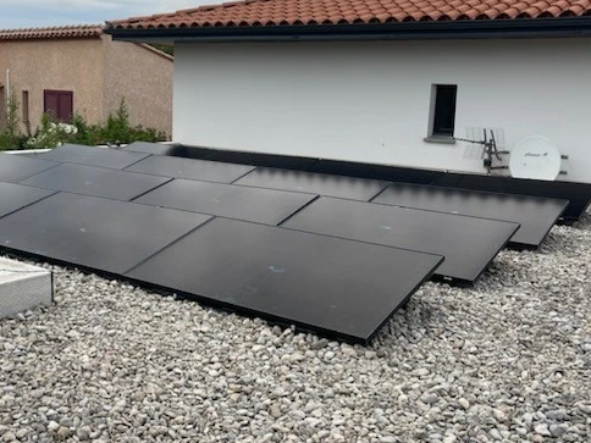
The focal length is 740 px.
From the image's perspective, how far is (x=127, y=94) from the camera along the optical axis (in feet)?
79.5

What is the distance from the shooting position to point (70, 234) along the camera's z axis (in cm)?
636

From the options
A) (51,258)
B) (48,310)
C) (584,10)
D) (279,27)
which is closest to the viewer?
(48,310)

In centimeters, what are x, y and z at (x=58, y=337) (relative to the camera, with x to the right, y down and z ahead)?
(-146, 71, 445)

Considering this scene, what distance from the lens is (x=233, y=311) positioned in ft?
16.4

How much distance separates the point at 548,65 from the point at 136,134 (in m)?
10.2

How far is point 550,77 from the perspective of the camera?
417 inches

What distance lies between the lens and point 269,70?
502 inches

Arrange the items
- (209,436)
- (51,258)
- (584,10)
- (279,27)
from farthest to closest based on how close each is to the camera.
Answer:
(279,27), (584,10), (51,258), (209,436)

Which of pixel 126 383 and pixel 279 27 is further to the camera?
pixel 279 27

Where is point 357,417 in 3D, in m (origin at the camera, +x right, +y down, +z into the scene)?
(0.30, 0.97, 3.71)

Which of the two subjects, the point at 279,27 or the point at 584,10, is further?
the point at 279,27

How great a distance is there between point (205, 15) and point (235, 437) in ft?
37.3

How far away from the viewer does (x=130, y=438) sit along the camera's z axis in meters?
3.36

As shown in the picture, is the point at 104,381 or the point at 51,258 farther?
the point at 51,258

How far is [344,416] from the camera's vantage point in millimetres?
3713

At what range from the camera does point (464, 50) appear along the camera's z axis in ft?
36.5

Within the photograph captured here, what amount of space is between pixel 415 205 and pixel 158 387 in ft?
14.8

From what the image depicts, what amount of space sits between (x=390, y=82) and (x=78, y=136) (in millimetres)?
7809

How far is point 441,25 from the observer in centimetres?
1069

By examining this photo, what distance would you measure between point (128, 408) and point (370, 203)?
4217mm

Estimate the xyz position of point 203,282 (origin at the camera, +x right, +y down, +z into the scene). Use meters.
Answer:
(-0.66, 0.44, 5.28)

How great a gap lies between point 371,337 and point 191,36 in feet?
32.1
